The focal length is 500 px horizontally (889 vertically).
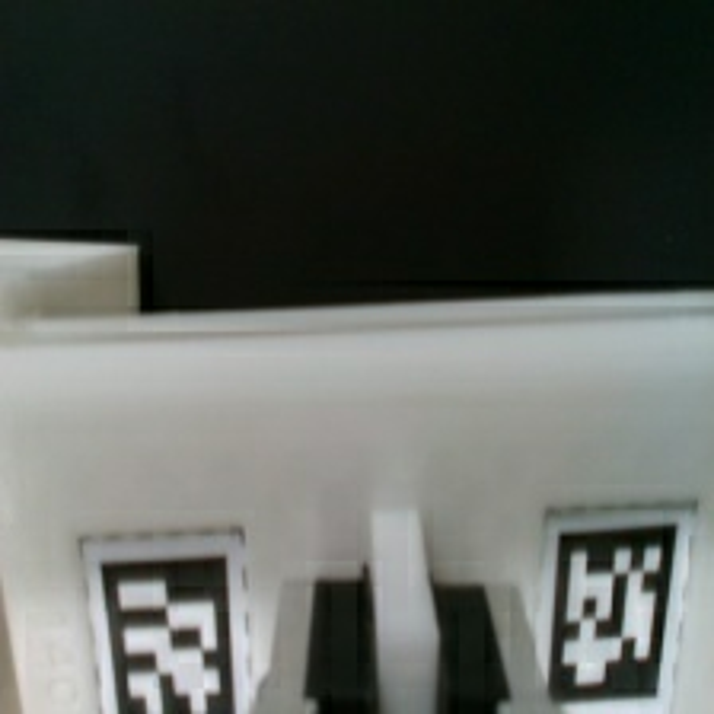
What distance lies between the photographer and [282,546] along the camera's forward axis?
116mm

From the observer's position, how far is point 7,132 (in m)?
0.131

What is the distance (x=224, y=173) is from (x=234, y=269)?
0.014 m

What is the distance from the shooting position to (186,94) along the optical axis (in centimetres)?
13.2

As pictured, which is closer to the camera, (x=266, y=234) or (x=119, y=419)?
(x=119, y=419)

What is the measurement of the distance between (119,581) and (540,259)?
117 mm

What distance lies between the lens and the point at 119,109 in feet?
0.432

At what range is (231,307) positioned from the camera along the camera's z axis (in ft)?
0.452

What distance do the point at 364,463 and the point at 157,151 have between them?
7.3cm

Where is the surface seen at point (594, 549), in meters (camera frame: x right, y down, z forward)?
(0.055, 0.027, 0.120)

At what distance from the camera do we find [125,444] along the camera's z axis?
0.363 ft

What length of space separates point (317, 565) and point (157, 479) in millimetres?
37

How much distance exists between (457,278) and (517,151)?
0.025 m

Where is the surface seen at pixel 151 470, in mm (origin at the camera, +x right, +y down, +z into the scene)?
(-47, 15, 112)

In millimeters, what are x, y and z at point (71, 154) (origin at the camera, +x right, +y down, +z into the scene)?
(-76, -29, 132)

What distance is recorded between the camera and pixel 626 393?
0.113 meters

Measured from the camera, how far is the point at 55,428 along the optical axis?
0.109 meters

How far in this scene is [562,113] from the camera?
0.137m

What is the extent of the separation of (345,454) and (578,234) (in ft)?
0.250

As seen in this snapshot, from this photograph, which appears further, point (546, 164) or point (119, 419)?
point (546, 164)

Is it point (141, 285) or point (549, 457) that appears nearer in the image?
point (549, 457)
